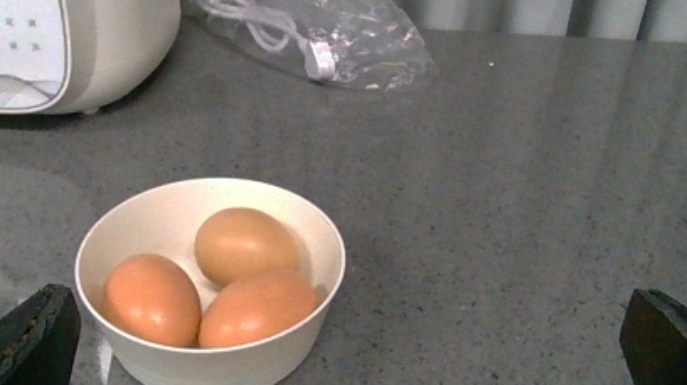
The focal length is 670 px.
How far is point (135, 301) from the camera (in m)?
0.283
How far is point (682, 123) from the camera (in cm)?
52.7
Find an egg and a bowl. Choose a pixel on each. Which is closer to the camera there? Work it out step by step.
Egg: at (150, 300), depth ≈ 28.3 cm
Bowl: at (160, 219), depth ≈ 34.4 cm
Comparison: 28.3 < 34.4
Closer to the camera: egg
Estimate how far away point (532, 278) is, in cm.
36.4
